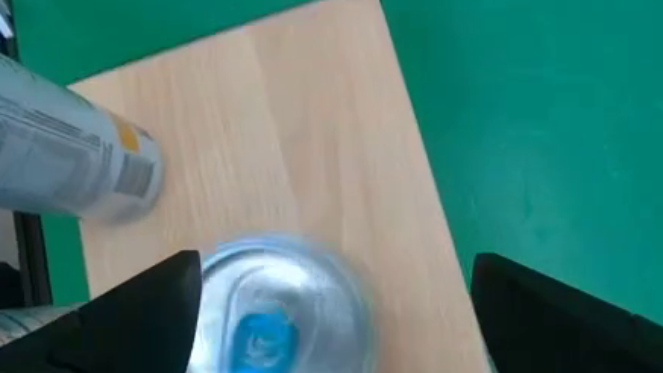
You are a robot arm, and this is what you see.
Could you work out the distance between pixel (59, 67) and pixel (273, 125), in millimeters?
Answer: around 195 millimeters
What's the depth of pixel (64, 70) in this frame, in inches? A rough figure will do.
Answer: around 14 inches
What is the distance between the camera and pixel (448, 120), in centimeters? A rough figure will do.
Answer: around 30 centimeters
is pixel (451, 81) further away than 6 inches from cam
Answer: yes
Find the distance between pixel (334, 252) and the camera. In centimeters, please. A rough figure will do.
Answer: around 25 centimeters
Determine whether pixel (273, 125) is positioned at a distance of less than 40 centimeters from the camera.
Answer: yes
